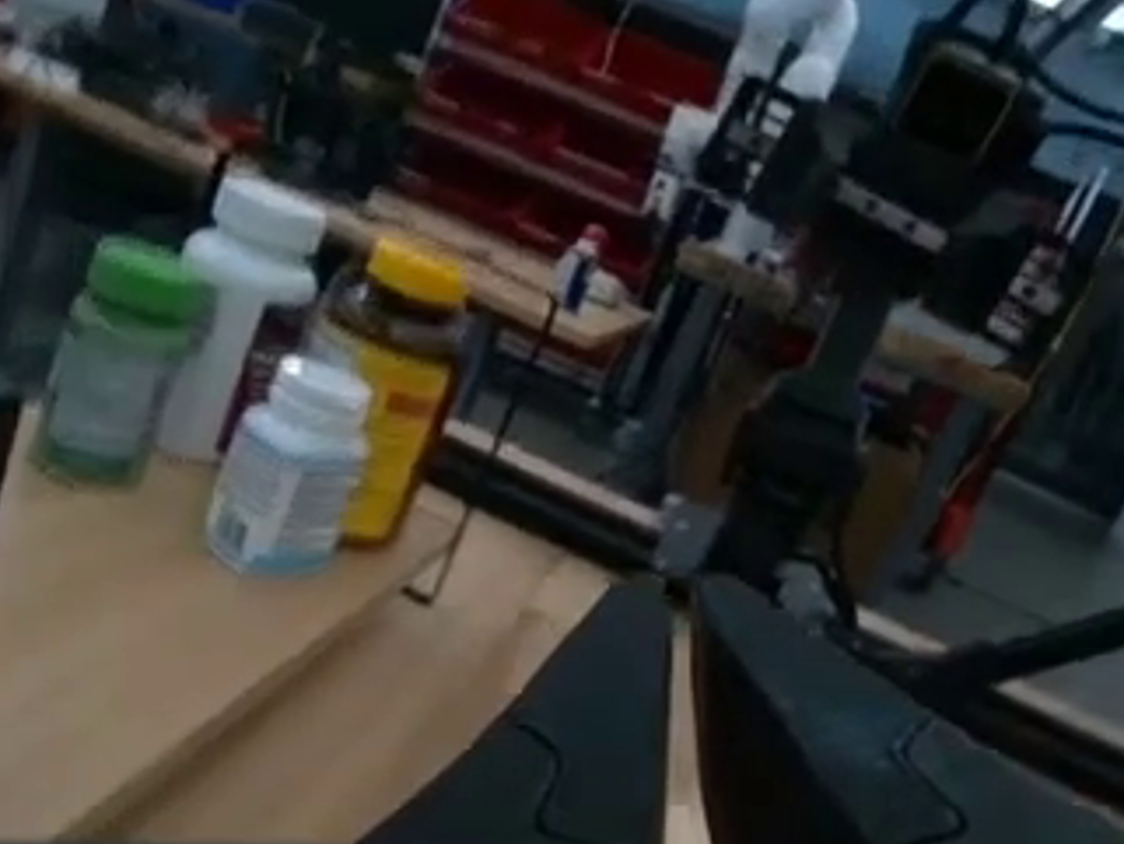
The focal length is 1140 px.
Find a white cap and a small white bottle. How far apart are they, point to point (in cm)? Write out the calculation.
White cap: pixel (264, 211), depth ≈ 52.0 cm
Small white bottle: pixel (292, 467), depth ≈ 44.4 cm
Difference across the image ≈ 12.0 cm
Depth difference = 52.0 − 44.4 = 7.6 cm
Distance = √(difference across the image² + depth difference²) = √(12.0² + 7.6²) = 14.2 cm
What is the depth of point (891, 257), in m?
0.520
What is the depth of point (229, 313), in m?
0.521
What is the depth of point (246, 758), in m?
0.425
